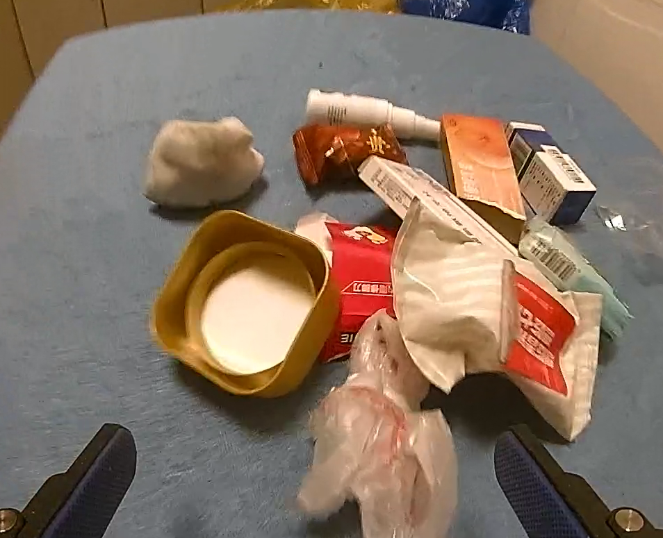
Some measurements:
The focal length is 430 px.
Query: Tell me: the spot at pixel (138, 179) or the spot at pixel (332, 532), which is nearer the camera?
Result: the spot at pixel (332, 532)
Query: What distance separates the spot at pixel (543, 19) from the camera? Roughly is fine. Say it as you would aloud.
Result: seventy centimetres
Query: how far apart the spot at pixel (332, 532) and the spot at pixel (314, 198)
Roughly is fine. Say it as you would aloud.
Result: eighteen centimetres
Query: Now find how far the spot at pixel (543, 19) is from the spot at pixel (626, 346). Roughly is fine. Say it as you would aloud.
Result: seventy-nine centimetres
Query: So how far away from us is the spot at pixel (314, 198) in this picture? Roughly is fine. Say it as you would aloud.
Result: twenty-six centimetres
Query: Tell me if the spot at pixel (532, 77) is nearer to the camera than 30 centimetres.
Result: no
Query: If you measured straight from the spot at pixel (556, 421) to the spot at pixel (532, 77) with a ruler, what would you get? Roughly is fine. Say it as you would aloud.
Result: forty-five centimetres
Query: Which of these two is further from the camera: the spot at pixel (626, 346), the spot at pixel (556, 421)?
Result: the spot at pixel (626, 346)
